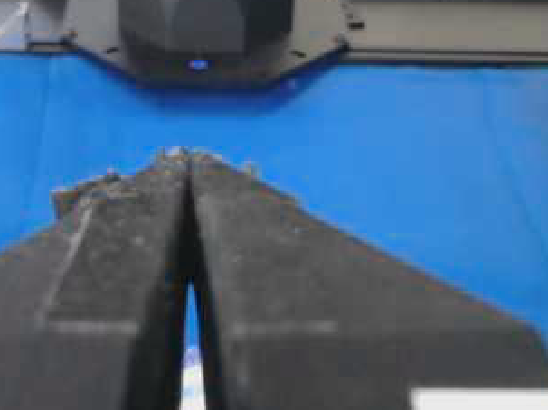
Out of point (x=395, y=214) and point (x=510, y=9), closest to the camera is point (x=395, y=214).
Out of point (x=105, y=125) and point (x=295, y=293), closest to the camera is point (x=295, y=293).
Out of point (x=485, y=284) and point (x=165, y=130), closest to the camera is point (x=485, y=284).
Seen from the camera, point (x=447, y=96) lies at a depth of 76.7 cm.
